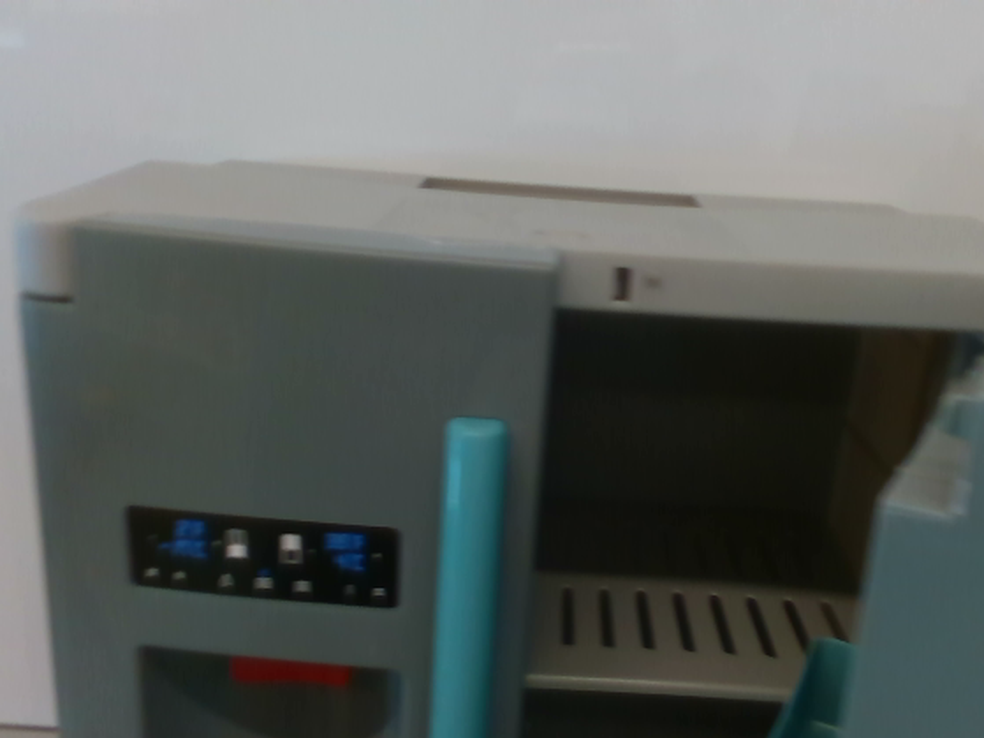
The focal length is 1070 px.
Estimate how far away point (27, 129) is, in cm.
51.6
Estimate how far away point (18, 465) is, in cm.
55.4
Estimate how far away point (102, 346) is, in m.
0.319
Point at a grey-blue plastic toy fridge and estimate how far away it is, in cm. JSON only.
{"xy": [553, 266], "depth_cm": 31.6}
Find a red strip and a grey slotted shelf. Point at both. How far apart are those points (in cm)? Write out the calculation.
Red strip: at (289, 673), depth ~ 38.3 cm
Grey slotted shelf: at (683, 629), depth ~ 47.1 cm
Offset in the image plane ~ 15.2 cm
Depth offset = 47.1 - 38.3 = 8.8 cm
Straight-line distance = sqrt(offset in the image plane**2 + depth offset**2) = sqrt(15.2**2 + 8.8**2) = 17.6 cm
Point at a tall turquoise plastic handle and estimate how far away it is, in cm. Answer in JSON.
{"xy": [463, 634], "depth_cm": 33.1}
